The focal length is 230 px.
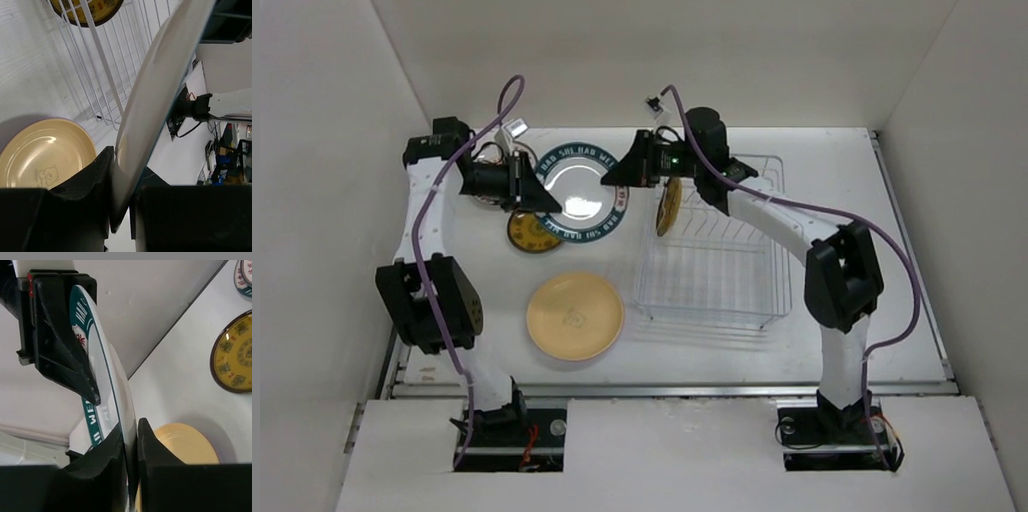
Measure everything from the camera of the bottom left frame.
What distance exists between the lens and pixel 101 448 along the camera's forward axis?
9.3 cm

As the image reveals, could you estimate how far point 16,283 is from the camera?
263mm

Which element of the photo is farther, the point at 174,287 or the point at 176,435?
the point at 174,287

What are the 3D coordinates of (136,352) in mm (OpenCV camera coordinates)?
(33, -102, 722)

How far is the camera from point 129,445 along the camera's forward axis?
3.88 inches

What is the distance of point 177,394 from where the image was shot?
49.4 cm

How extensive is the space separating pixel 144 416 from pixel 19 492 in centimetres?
54.3

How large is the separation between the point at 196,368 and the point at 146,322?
25.0cm

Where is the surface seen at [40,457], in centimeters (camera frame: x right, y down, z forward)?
(-16.9, 14.1, 46.2)

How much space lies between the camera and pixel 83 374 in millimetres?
228

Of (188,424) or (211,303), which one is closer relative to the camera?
(188,424)

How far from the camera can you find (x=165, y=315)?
0.66 metres

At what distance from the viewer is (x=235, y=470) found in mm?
31

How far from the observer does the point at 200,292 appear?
0.58 meters

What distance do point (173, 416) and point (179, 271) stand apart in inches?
14.63

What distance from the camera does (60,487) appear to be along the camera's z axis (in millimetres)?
32

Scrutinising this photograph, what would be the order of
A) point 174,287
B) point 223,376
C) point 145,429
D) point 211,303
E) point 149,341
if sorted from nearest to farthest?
point 145,429, point 223,376, point 211,303, point 174,287, point 149,341

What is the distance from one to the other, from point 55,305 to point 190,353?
13.85 inches

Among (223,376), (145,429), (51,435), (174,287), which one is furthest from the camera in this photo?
(51,435)

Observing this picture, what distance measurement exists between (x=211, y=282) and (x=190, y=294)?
11.0 centimetres

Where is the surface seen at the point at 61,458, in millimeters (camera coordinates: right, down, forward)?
(-139, 155, 500)

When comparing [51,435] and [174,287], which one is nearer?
[174,287]

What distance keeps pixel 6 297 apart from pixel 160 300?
439mm
